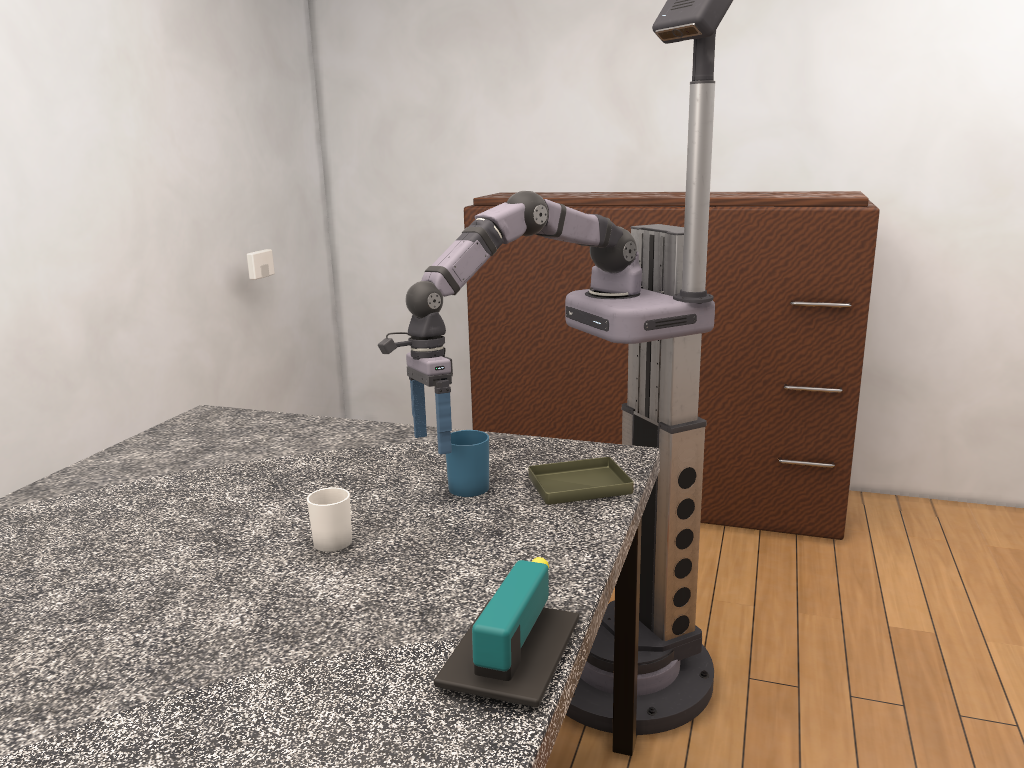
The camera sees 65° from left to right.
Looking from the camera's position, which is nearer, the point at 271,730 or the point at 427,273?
the point at 271,730

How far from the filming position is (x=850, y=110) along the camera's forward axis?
2937 mm

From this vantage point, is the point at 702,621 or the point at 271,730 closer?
the point at 271,730

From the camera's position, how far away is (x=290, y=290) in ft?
11.49

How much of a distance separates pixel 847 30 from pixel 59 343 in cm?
284.8

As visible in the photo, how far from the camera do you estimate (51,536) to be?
1451mm

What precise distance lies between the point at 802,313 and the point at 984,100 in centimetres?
100.2

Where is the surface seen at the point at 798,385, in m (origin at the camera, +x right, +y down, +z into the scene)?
(1.011, 0.005, 2.814)

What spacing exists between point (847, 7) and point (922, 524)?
1923 millimetres

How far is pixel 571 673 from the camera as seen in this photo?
1.06 meters

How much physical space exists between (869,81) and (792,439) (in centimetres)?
132.8

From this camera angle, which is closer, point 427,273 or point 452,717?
point 452,717

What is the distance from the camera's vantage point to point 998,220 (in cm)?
288.9

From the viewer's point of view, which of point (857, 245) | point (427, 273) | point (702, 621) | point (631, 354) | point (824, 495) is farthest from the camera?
point (824, 495)

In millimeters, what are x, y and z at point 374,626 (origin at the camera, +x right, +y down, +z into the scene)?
(-200, 352, 1157)

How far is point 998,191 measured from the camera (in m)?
2.86

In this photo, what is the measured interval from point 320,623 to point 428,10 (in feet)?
9.43

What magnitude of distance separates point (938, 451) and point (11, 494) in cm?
313.6

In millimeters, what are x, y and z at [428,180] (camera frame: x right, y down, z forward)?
(-370, -901, 3533)

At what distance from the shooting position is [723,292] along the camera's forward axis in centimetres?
280.4

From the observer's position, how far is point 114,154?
2534mm

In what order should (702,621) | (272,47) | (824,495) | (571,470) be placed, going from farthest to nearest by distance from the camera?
(272,47), (824,495), (702,621), (571,470)

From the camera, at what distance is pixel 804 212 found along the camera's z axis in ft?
8.68
